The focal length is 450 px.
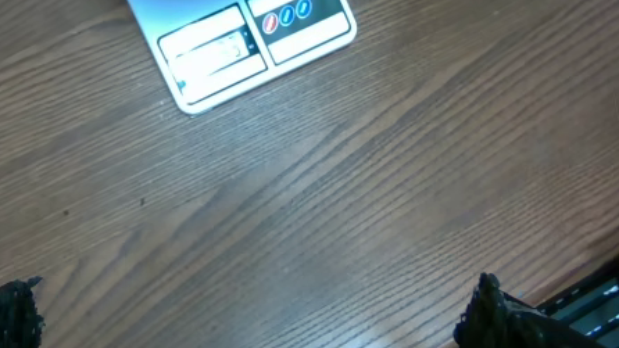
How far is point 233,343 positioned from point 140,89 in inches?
8.19

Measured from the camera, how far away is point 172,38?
32.1 cm

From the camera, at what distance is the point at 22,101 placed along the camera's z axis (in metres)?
0.319

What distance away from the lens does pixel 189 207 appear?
341mm

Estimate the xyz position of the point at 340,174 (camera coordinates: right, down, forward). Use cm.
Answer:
(2.3, 0.0, 36.3)

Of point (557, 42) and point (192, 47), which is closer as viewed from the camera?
point (192, 47)

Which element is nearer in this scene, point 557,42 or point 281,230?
point 281,230

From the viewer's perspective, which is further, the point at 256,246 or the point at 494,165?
the point at 494,165

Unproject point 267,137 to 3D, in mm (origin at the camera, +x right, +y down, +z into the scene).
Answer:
(-34, -29, 353)

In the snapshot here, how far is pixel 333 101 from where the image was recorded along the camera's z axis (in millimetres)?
362

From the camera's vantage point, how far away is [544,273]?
0.390m

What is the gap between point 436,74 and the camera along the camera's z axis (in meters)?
0.378

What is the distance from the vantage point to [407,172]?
14.65 inches

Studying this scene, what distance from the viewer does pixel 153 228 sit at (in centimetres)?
33.6

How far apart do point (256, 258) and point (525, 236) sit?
219 mm

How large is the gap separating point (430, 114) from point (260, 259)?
180 mm

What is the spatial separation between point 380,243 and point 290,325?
95mm

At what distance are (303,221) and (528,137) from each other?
0.653ft

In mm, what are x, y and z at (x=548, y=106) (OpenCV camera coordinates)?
(197, -57, 394)

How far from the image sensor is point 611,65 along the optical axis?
1.327 feet

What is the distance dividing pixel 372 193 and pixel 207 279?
0.145m
